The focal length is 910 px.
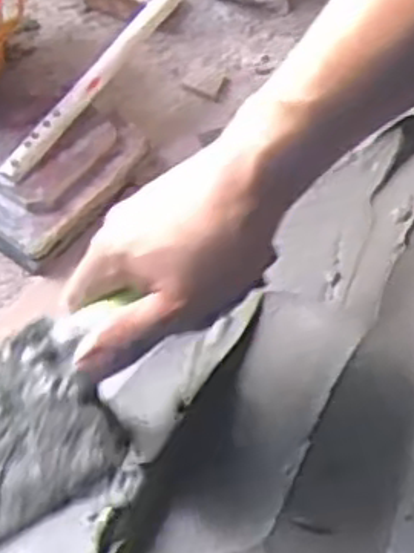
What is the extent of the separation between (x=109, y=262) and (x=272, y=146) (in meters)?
0.099

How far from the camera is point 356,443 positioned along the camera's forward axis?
0.506 meters

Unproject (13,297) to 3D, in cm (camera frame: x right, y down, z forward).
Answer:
(-20.3, 2.2, 94.5)

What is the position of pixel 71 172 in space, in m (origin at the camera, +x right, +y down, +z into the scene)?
(-0.151, -0.115, 0.993)

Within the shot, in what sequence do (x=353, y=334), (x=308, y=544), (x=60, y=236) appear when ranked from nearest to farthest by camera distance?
1. (x=308, y=544)
2. (x=353, y=334)
3. (x=60, y=236)

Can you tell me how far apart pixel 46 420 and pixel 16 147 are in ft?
1.761

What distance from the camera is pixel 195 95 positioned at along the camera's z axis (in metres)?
1.125

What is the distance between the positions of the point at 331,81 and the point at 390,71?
2.5cm

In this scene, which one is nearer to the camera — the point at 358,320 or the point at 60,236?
the point at 358,320

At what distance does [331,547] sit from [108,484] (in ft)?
0.379

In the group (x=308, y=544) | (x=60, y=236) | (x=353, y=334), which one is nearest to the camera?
(x=308, y=544)

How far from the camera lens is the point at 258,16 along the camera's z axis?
3.924 feet

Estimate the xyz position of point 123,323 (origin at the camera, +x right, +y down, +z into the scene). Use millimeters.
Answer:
(-40, 22, 434)

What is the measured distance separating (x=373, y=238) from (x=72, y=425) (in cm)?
22.8

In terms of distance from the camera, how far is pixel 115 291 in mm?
454

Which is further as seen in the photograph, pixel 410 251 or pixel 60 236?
pixel 60 236

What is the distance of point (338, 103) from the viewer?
0.385 meters

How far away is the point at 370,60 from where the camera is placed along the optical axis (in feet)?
1.230

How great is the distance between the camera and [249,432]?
0.521 meters

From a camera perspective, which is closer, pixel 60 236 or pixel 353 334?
pixel 353 334

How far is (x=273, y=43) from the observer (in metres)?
1.178

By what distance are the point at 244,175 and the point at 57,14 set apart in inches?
33.29

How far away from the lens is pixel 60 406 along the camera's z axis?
0.494 m
